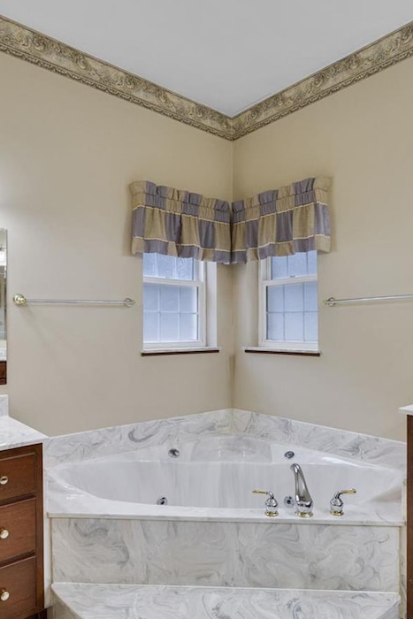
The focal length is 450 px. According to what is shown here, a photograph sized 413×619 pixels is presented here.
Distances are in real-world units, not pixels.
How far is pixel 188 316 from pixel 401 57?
1.99 m

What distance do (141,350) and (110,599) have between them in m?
1.39

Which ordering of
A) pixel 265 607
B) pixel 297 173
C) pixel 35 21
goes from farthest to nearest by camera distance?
pixel 297 173 > pixel 35 21 > pixel 265 607

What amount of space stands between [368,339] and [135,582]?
1672 millimetres

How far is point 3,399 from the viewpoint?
2.29 m

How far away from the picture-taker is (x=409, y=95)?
7.70 feet

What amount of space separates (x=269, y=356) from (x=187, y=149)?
151 cm

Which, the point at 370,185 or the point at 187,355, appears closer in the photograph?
the point at 370,185

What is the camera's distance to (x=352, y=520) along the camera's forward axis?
1789mm

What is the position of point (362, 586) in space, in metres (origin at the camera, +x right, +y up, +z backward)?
(0.64, -1.13, -1.77)

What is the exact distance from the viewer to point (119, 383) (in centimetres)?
273

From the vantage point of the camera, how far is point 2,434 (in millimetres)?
1959

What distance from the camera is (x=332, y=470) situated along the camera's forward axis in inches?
94.5

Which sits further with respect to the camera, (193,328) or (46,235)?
(193,328)

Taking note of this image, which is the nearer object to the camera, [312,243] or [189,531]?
[189,531]

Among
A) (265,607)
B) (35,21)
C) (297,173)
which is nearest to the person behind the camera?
(265,607)

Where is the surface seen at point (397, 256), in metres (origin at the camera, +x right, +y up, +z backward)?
(1.01, 0.28, -2.36)

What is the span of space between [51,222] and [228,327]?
1.42m

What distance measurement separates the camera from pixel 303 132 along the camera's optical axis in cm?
288

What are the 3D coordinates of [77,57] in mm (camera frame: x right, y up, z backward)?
(-710, 1391, -2585)

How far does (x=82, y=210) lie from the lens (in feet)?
8.59

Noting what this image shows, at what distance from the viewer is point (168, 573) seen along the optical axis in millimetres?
1874

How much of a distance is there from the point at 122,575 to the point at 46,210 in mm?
1829
